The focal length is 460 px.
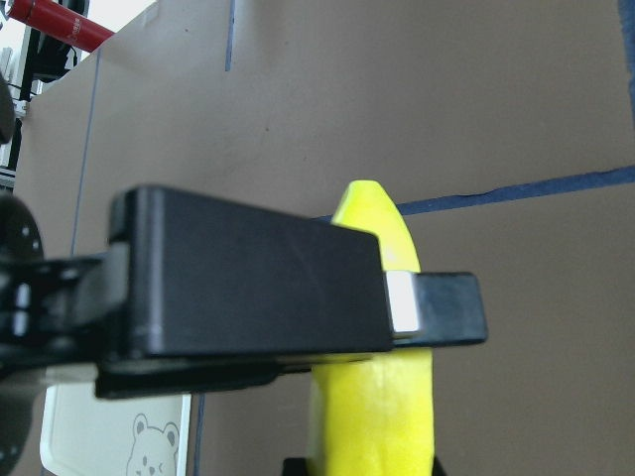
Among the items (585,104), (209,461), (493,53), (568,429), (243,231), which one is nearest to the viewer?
(243,231)

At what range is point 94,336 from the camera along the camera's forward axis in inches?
2.29

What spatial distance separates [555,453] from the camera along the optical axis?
0.261 m

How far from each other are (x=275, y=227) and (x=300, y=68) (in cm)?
43.4

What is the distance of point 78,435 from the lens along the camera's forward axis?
64.3 cm

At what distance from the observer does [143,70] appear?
70.6 centimetres

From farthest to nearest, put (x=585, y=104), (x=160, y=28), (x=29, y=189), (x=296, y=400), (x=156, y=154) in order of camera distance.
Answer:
(x=29, y=189), (x=160, y=28), (x=156, y=154), (x=296, y=400), (x=585, y=104)

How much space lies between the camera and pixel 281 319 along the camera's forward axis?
6.2cm

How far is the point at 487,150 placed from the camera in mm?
318

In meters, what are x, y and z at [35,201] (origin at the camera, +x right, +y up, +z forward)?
(-0.589, 0.072, 0.951)

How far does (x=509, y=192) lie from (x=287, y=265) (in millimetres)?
274

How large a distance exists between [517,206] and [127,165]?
57.7 centimetres

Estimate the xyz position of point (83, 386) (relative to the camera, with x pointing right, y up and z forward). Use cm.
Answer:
(-33.8, -21.6, 66.0)

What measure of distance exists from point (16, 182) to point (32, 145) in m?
0.106

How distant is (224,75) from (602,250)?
44.9 cm

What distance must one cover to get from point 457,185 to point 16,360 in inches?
12.02

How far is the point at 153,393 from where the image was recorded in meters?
0.083

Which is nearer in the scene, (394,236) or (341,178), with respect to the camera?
(394,236)

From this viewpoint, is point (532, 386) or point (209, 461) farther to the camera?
point (209, 461)

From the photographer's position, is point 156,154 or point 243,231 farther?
point 156,154

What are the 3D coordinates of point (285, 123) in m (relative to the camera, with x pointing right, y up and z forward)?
(-0.034, 0.115, 0.466)

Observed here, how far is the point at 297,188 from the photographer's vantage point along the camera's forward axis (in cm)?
43.8

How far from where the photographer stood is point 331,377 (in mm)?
103
